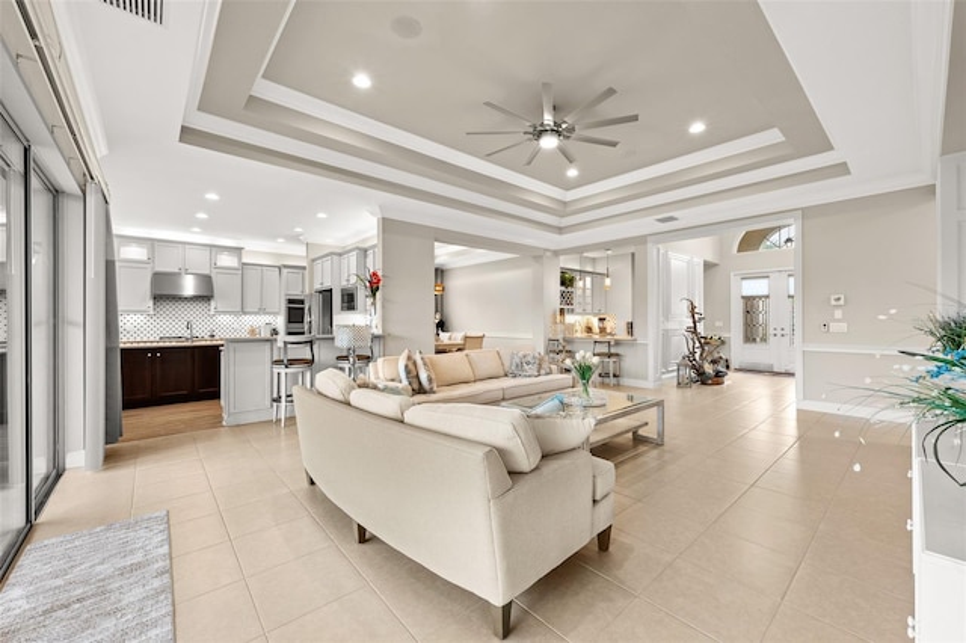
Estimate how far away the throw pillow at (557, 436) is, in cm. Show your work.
Edges: (530, 423), (594, 423)
True size ≈ 30.2 cm
Size in pixels = 594 - 530 = 64 px
Focal length ≈ 420 px
Depth = focal length × true size / size in pixels = 420 × 30.2 / 64 = 198.2 cm
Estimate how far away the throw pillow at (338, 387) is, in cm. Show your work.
Edges: (316, 374), (351, 393)
True size ≈ 27.5 cm
Size in pixels = √((351 - 316)² + (393 - 374)²) = 40 px
Depth = focal length × true size / size in pixels = 420 × 27.5 / 40 = 288.8 cm
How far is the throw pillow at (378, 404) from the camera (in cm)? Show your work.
Edges: (350, 393), (412, 405)
True size ≈ 35.1 cm
Size in pixels = √((412 - 350)² + (405 - 393)²) = 63 px
Depth = focal length × true size / size in pixels = 420 × 35.1 / 63 = 234.0 cm
